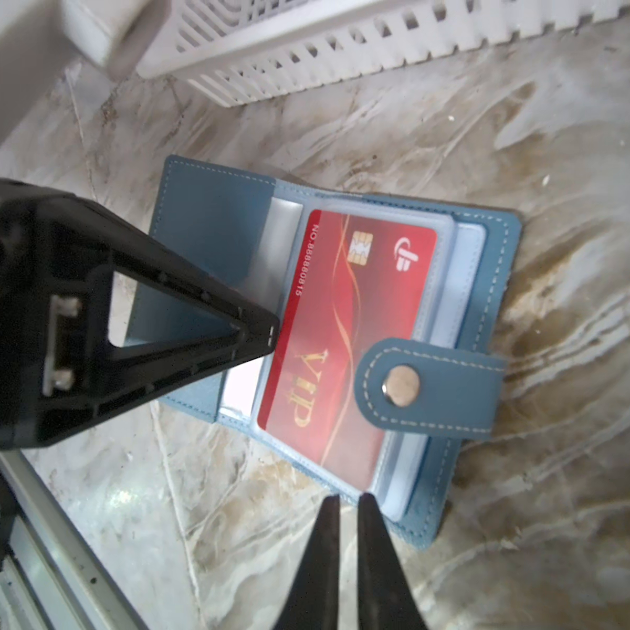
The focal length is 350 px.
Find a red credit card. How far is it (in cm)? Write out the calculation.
Location: (361, 274)
Endpoints: (313, 461), (375, 219)
Size in the image = √((375 - 313)² + (461 - 219)²) = 250 px
Actual size ≈ 8.6 cm
Depth = focal length · actual size / size in the image = 350 · 8.6 / 250 = 12.0 cm
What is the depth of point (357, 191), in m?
0.143
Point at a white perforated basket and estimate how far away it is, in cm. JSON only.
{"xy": [252, 51], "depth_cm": 12.9}
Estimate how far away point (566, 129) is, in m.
0.108
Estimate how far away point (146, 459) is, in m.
0.194
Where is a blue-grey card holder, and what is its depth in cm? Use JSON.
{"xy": [210, 213], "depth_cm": 15.6}
